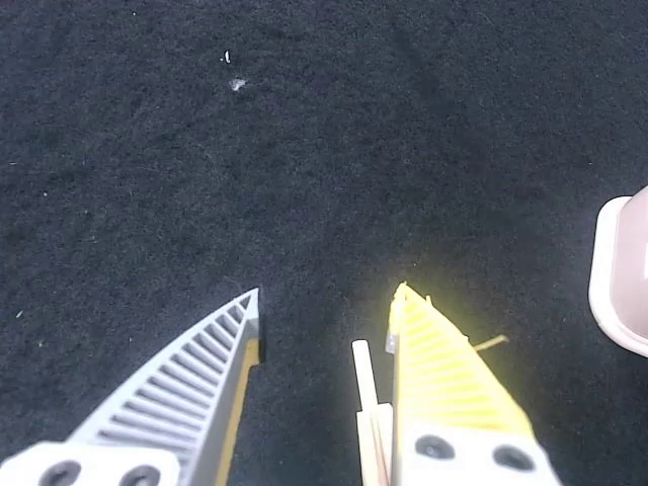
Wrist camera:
* **the surface at (500, 140) z-depth:** 22.6 centimeters
* **far object the surface at (44, 91) vs the surface at (558, 25):** The surface at (558, 25)
* **range offset the surface at (181, 49) behind the surface at (604, 362):** 3.9 centimeters
* **the surface at (382, 263) depth from viewpoint:** 19.1 centimeters
* **point-to-point distance the surface at (44, 91)–the surface at (558, 25):** 27.3 centimeters
* **the surface at (382, 263) to the surface at (477, 217) dist:** 5.1 centimeters
* **the surface at (477, 217) depth from viewpoint:** 20.6 centimeters
